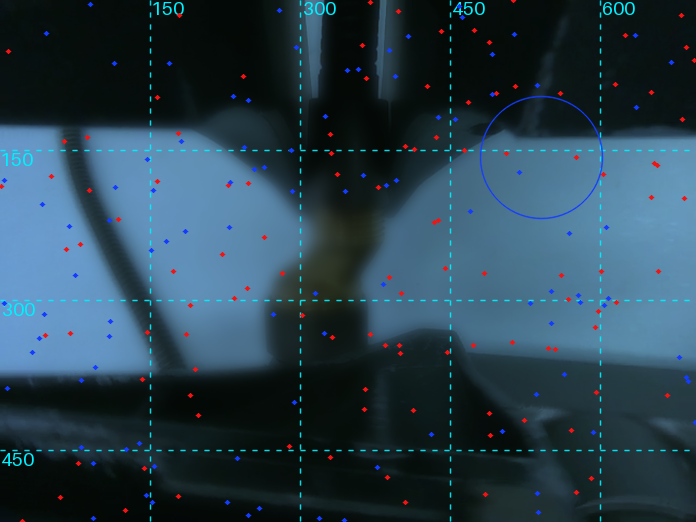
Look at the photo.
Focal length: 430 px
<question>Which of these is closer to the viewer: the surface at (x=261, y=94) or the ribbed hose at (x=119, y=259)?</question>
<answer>surface at (x=261, y=94)</answer>
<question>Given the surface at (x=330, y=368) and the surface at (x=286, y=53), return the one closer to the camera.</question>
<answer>surface at (x=286, y=53)</answer>
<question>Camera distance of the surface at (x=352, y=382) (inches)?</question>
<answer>3.9</answer>
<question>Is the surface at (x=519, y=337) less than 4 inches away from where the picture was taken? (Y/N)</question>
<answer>N.</answer>
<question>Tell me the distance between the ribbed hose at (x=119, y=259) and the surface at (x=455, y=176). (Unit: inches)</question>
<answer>8.4</answer>
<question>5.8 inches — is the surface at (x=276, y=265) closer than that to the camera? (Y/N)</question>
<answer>N.</answer>
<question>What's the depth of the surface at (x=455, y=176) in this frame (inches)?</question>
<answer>6.9</answer>
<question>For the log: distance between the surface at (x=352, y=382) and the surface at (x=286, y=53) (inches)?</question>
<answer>2.7</answer>
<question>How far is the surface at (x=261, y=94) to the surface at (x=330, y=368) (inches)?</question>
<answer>2.7</answer>
